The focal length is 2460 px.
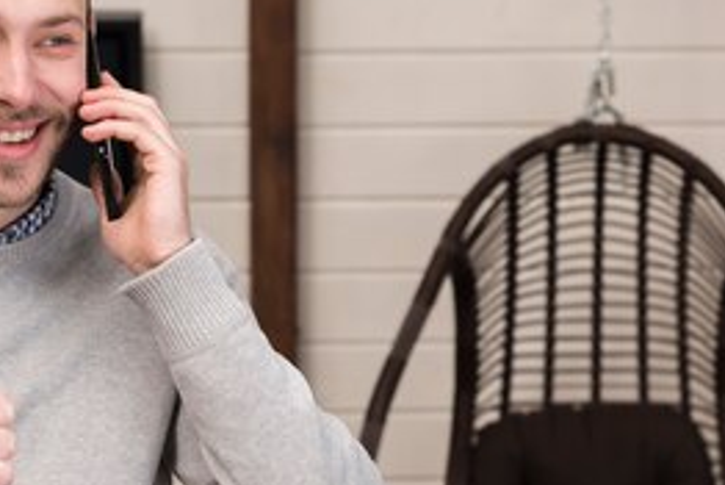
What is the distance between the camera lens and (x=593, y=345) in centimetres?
473

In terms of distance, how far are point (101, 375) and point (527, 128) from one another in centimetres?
315

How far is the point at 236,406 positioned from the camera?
69.0 inches

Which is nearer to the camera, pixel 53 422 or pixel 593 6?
pixel 53 422

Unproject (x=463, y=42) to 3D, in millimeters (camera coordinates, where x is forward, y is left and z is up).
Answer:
(4949, -202, 398)

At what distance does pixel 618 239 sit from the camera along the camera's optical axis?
190 inches

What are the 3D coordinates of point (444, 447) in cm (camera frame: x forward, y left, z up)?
(499, -17, -42)

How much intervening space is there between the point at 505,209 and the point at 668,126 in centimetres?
43

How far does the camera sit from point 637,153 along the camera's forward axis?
4975mm

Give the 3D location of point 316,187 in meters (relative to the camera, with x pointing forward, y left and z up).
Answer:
(4.95, 0.09, 0.11)

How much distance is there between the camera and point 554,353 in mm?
4814

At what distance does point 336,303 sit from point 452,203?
31 centimetres

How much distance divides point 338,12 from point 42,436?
318 cm

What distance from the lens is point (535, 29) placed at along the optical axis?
495 cm

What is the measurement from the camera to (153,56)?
4.91 metres

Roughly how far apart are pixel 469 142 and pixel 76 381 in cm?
315

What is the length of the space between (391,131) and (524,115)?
0.27 metres

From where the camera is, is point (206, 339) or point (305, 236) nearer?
point (206, 339)

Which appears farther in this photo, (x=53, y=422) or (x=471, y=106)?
(x=471, y=106)

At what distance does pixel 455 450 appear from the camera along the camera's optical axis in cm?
450

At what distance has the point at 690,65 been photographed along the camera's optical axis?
4.97 m
